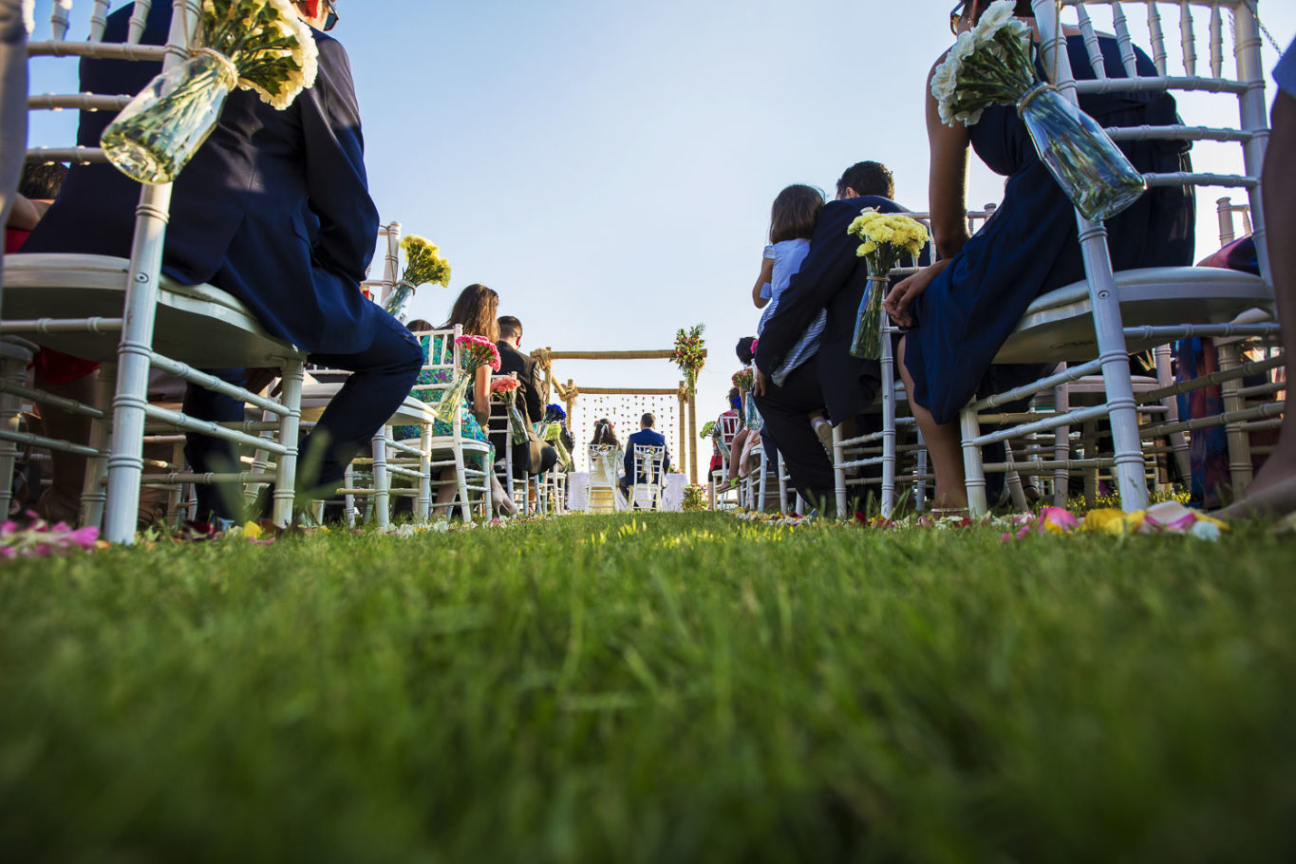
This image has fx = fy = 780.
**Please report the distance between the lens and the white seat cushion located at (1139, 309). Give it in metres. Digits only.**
1.30

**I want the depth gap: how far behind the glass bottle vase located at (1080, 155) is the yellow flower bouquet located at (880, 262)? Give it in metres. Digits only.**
0.75

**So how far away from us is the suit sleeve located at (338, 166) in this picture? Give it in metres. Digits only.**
1.48

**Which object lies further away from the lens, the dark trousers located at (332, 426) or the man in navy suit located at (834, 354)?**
man in navy suit

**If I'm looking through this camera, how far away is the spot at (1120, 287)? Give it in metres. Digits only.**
1.25

